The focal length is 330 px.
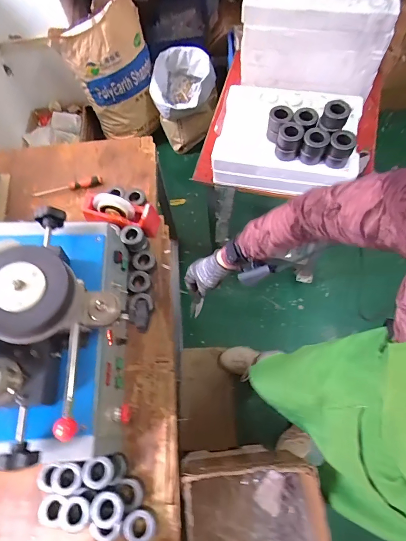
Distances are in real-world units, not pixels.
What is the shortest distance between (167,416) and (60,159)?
864 millimetres

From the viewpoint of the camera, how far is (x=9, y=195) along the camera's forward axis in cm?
105.1

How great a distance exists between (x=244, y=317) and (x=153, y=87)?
1164 millimetres

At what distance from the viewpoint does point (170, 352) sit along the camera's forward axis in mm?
838

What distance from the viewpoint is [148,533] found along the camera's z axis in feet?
2.180

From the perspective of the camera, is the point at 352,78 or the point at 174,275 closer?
the point at 352,78

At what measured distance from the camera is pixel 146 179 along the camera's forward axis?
3.500 feet

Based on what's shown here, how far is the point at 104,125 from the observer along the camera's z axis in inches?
70.09

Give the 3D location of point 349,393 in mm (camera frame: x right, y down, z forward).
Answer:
(232, 194, 527)

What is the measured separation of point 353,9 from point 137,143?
0.690 metres

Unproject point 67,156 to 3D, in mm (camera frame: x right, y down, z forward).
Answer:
(-446, -377, 1098)

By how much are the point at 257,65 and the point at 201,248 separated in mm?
887

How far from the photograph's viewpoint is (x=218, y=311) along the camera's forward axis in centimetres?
149.2

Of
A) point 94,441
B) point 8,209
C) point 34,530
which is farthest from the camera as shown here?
point 8,209

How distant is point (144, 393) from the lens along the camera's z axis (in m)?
0.797

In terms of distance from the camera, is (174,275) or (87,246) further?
(174,275)

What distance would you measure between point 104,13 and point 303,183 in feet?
3.629

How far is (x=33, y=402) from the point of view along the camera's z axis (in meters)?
0.569

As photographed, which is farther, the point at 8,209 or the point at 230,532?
the point at 8,209

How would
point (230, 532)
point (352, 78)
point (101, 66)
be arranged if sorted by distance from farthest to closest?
point (101, 66)
point (352, 78)
point (230, 532)

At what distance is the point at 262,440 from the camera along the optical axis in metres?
1.282

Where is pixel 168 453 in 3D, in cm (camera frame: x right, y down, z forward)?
(-7.7, 40.8, 74.0)

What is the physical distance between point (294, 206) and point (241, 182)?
0.507m
